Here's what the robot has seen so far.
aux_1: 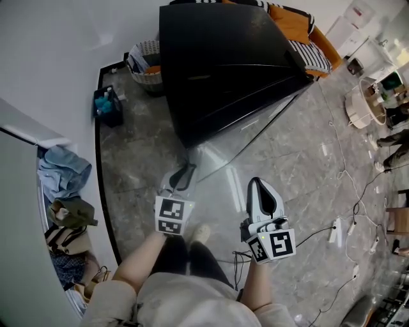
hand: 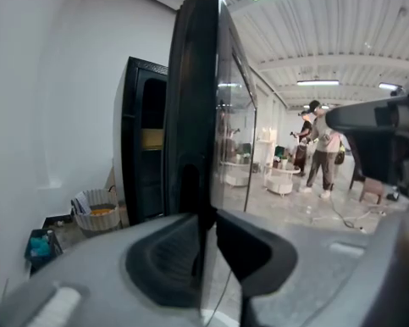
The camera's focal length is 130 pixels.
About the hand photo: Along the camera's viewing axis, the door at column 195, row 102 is 9 centimeters out.
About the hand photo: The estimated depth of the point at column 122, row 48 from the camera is 91 centimeters.
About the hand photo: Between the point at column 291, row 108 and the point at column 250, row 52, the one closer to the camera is the point at column 250, row 52.
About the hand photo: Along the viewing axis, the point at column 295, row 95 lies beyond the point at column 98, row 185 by 279 centimeters.
